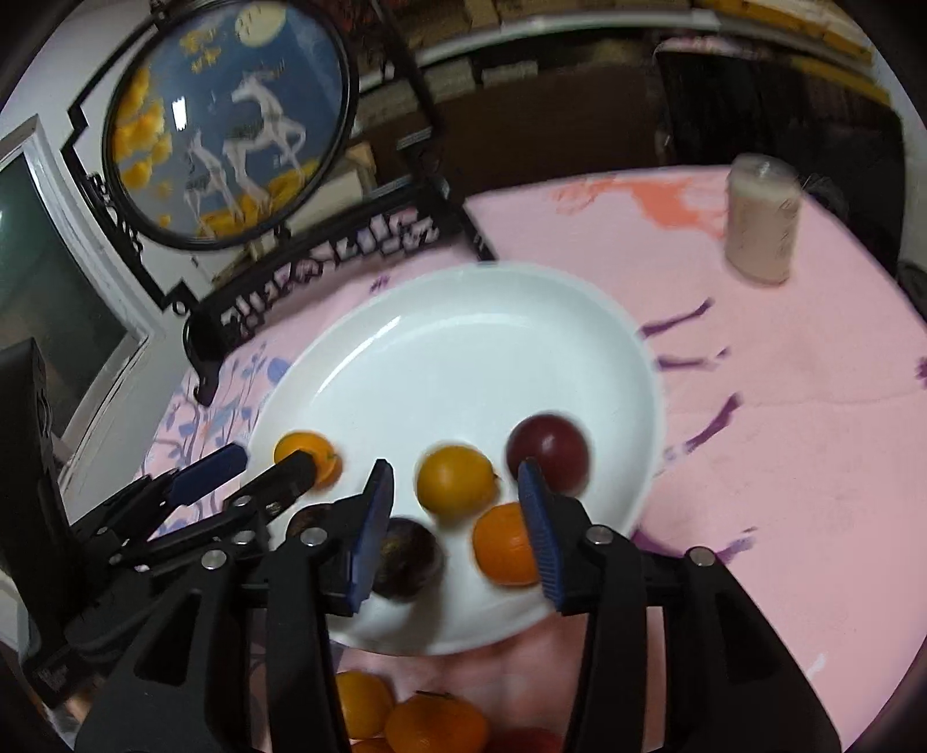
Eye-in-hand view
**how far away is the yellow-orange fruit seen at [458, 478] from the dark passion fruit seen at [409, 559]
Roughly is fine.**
Somewhere around 42 mm.

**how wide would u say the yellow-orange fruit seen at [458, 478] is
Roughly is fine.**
37 mm

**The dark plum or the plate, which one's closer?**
Should be the dark plum.

